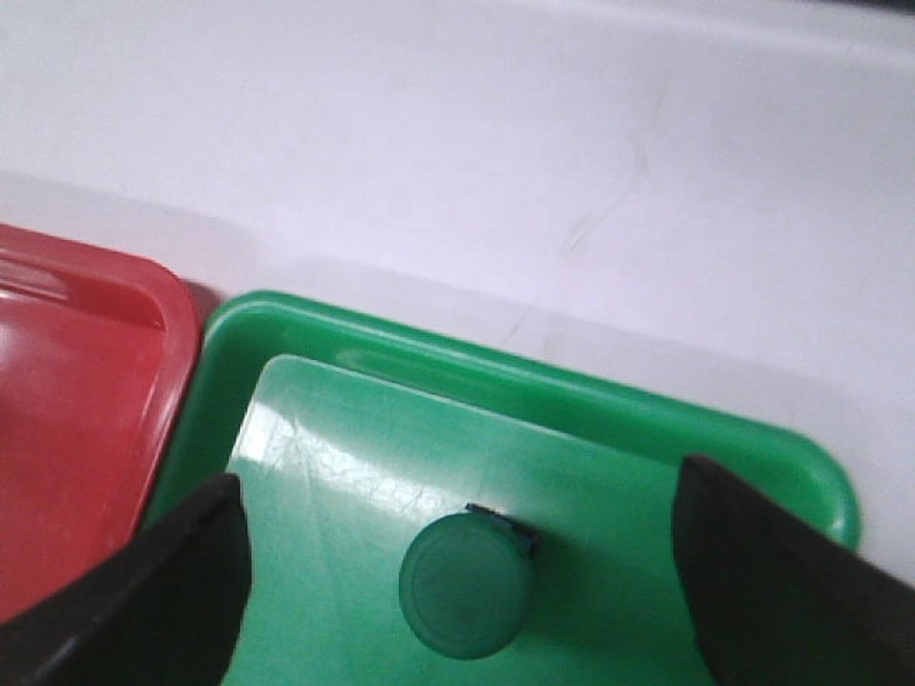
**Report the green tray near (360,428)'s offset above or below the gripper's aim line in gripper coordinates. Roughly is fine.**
7cm down

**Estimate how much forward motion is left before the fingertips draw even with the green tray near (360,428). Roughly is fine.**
16cm

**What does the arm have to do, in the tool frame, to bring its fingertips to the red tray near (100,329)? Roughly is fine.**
16cm left, 4cm down, 19cm forward

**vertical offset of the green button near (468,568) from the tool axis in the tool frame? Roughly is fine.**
6cm down

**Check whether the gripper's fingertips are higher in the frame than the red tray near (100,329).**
Nope

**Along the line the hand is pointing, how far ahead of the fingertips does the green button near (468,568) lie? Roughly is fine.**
6cm

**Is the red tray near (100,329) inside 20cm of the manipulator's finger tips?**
Nope

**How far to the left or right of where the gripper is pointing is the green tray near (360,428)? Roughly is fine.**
4cm left

